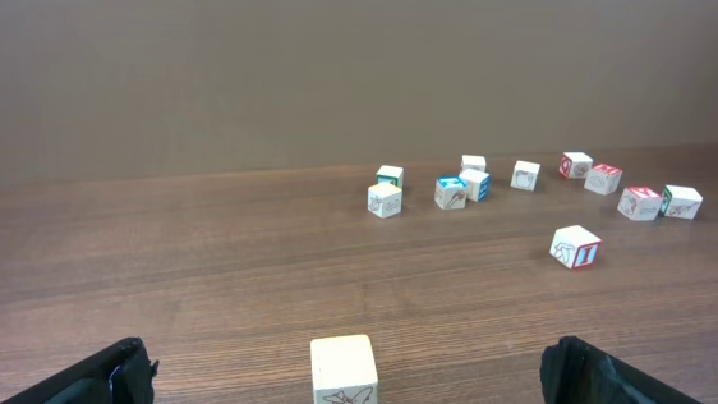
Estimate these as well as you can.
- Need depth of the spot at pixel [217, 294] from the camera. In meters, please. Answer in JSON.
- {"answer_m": 0.374}
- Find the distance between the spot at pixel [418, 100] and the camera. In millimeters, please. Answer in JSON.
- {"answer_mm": 614}
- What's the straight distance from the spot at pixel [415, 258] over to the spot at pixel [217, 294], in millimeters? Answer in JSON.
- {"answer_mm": 195}
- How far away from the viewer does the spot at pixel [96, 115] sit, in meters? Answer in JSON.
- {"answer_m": 0.550}
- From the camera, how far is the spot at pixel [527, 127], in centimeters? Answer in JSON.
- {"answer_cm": 66.5}
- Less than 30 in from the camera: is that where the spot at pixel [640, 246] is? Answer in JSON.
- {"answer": true}
